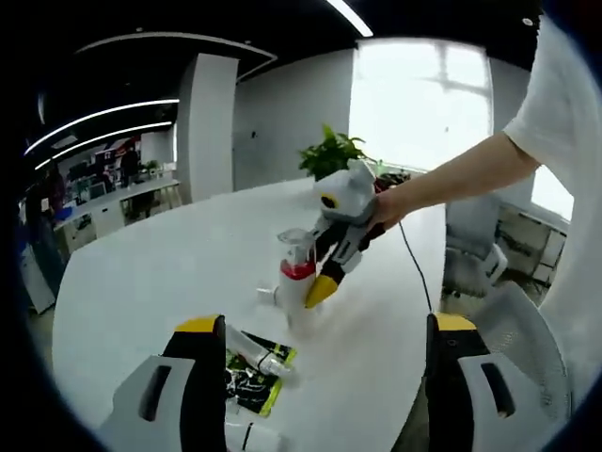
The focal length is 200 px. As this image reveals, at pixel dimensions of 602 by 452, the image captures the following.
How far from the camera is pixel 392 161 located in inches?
81.76

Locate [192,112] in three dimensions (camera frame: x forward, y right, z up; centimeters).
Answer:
(178.5, -162.3, 150.8)

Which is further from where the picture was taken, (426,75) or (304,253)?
(426,75)

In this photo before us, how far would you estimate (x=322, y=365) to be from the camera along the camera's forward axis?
0.768 ft

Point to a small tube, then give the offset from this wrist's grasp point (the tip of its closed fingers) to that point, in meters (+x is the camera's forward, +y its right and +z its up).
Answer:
(252, 349), offset (0.095, -0.088, -0.105)

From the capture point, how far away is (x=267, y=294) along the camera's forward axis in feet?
1.107

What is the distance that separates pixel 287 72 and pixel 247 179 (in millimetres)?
1908

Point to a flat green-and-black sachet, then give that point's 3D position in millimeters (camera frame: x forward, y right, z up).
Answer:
(250,380), at (197, -93, -196)

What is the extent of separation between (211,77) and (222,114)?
0.601 m

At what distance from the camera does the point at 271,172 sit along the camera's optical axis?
292.5 centimetres

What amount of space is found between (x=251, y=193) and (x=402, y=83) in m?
2.051

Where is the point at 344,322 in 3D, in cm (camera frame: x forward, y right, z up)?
(31.3, 4.1, -15.3)

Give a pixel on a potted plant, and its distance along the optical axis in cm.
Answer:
(331,155), 94.4 cm

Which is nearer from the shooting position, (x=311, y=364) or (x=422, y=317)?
(x=311, y=364)

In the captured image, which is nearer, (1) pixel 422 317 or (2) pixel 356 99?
(1) pixel 422 317

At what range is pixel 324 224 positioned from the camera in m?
0.308

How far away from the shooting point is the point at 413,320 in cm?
30.8

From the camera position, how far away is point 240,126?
294.3 centimetres

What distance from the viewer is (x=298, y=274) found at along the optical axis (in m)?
0.230

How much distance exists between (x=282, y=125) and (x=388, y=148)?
1544 millimetres

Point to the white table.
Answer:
[150,282]
